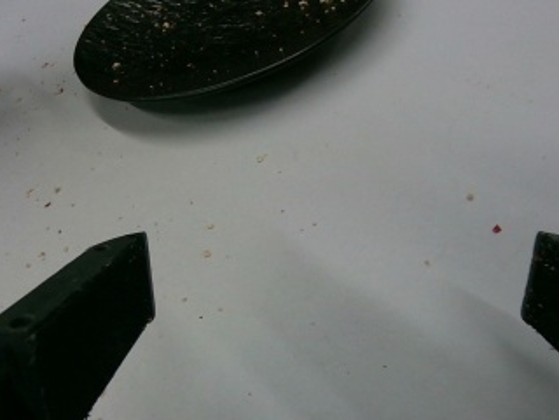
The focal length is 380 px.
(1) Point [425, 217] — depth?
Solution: approximately 14cm
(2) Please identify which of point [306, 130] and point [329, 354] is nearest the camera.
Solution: point [329, 354]
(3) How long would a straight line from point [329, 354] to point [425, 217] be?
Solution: approximately 6cm
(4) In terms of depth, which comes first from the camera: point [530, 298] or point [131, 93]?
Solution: point [530, 298]
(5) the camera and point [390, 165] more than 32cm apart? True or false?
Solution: false
